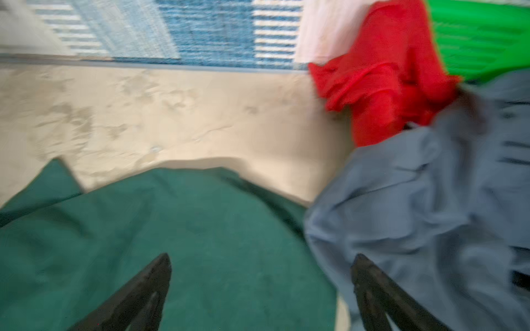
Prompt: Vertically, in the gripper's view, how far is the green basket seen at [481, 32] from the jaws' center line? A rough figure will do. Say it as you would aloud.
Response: five inches up

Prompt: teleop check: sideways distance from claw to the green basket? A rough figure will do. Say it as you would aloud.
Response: twelve inches to the right

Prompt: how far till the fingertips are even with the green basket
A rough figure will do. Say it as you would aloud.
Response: nine inches

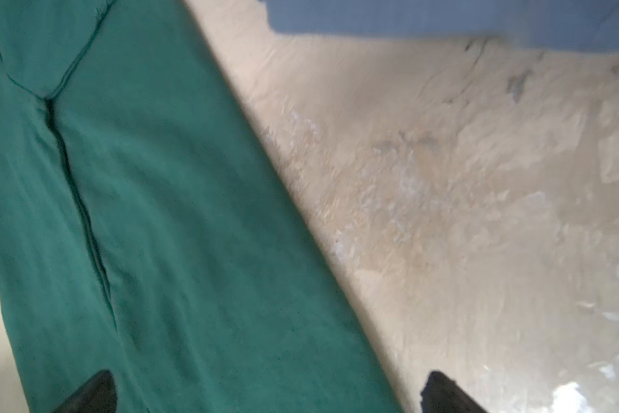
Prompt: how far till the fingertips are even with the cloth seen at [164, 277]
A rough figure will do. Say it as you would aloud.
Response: four inches

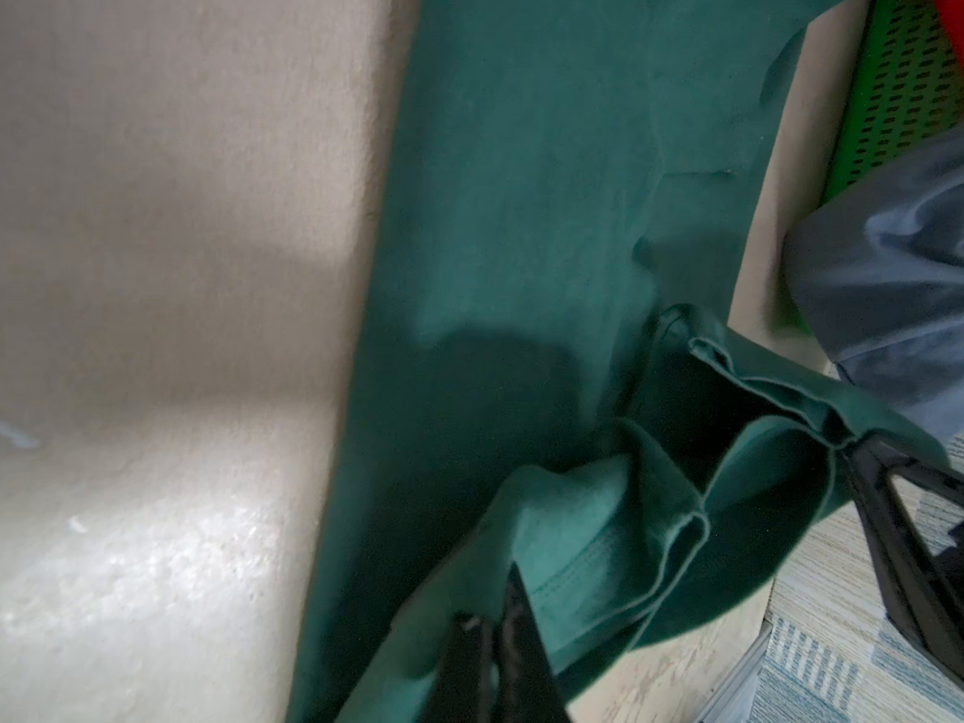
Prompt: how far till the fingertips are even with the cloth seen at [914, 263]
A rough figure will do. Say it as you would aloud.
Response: seven inches

